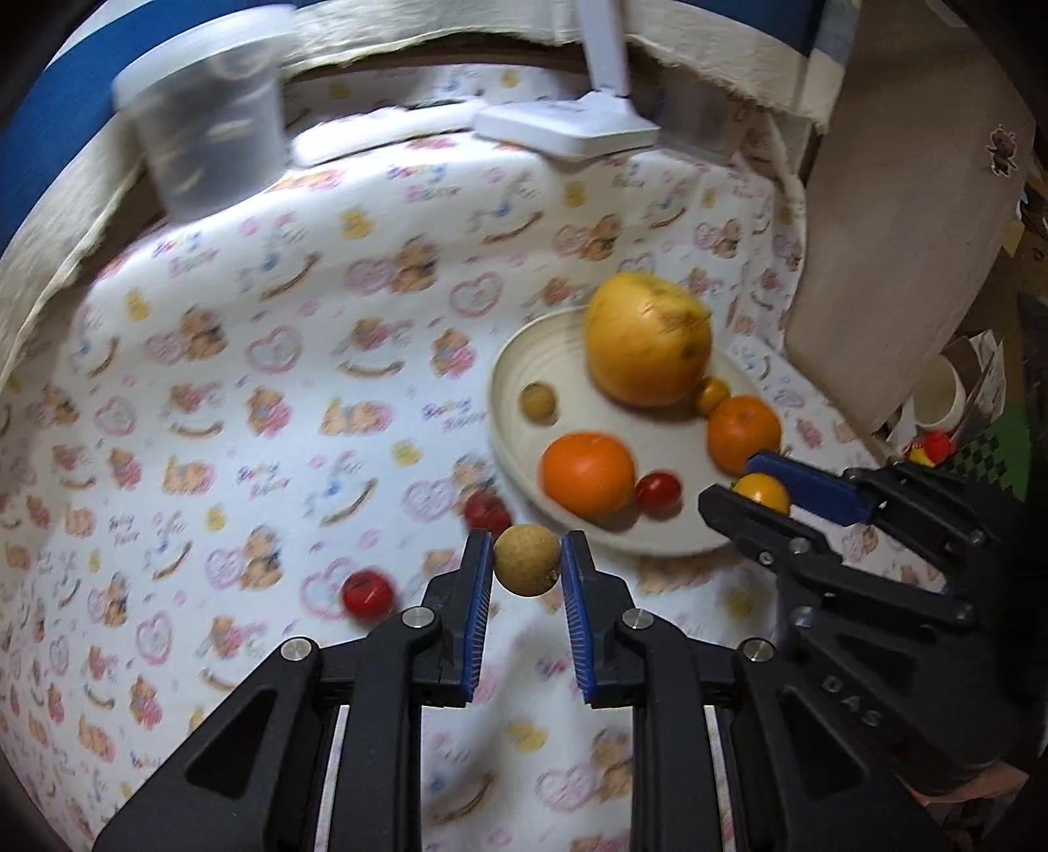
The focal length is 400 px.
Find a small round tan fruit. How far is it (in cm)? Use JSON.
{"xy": [526, 559], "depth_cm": 12.1}
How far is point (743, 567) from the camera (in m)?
0.201
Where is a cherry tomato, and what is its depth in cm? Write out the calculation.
Position in the image: (657, 492)
Edges: (656, 517), (659, 470)
Apparent size = √((659 − 656)² + (517 − 470)²) = 47 px
Physical size ≈ 2.6 cm
Distance from the camera = focal length × physical size / apparent size = 400 × 2.6 / 47 = 22.1 cm
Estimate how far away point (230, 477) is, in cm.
20.8
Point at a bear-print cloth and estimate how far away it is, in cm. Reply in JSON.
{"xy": [262, 367], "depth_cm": 20.7}
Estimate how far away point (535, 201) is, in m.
0.209
